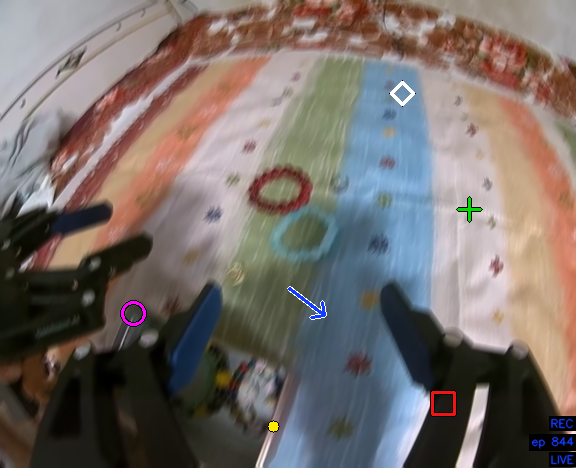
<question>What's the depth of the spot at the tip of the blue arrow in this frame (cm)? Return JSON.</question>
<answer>{"estimate_cm": 22}</answer>
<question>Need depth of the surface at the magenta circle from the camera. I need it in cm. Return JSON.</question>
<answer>{"estimate_cm": 18}</answer>
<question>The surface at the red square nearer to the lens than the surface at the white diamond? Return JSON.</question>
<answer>{"estimate": true}</answer>
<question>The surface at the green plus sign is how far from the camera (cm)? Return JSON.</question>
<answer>{"estimate_cm": 25}</answer>
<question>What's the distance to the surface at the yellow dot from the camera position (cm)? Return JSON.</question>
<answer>{"estimate_cm": 16}</answer>
